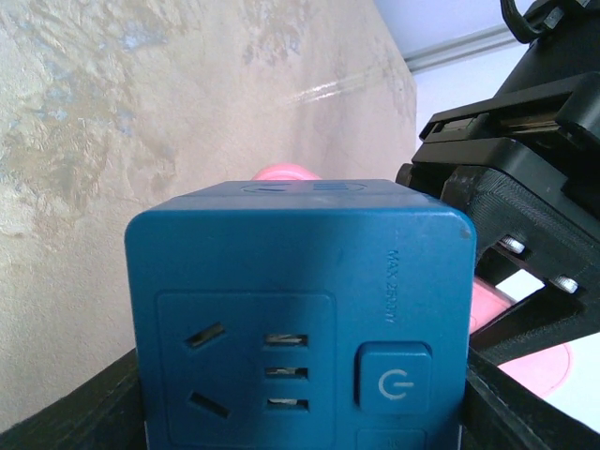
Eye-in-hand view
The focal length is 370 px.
the point at (183, 429) depth estimate = 7.2 centimeters.
foreground pick, the point at (409, 148) vs the point at (3, 222) = The point at (3, 222).
est. distance the point at (540, 330) to the point at (183, 429) = 10.8 centimeters.
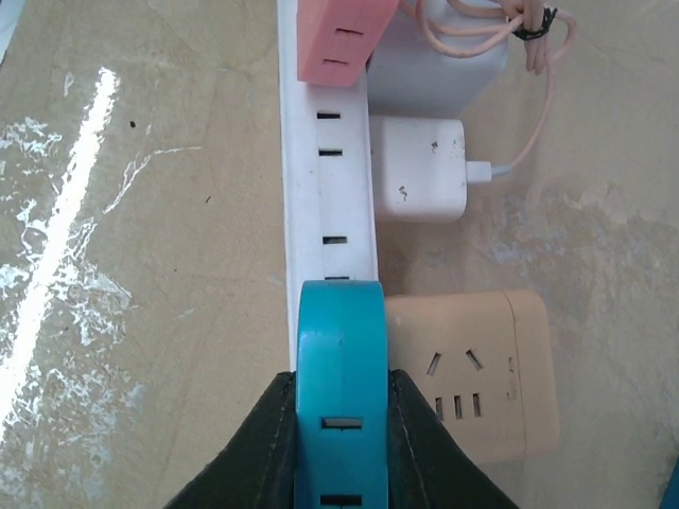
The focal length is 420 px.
the point at (47, 41) depth estimate = 19.8 centimeters.
foreground pick, the point at (316, 40) vs the point at (14, 147) = The point at (316, 40).
est. distance the point at (345, 335) to the point at (316, 40) = 8.4 centimeters.
